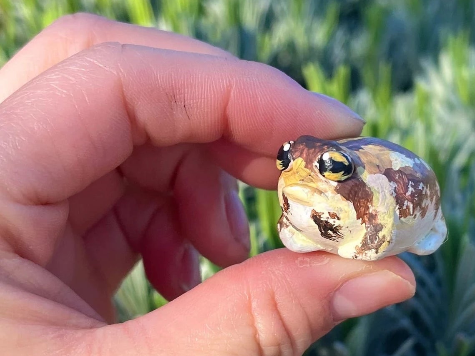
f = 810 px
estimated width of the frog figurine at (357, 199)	1.0 in
